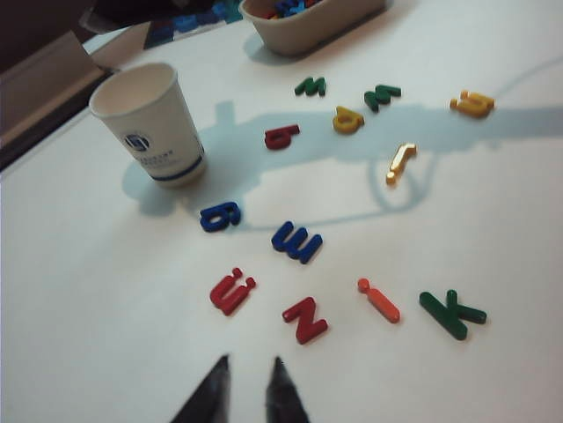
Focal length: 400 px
distance camera the cup @ (x=150, y=123)
Give it in m. Roughly is fine. Digits only.
0.30
What's the distance to the spot at (x=489, y=364) from the camera position? Give it in m. Roughly is fine. Digits only.
0.20
Estimate the depth separation of the spot at (x=158, y=201) relative to the spot at (x=174, y=359). Give it in m. Roughly is fine. Digits only.
0.10
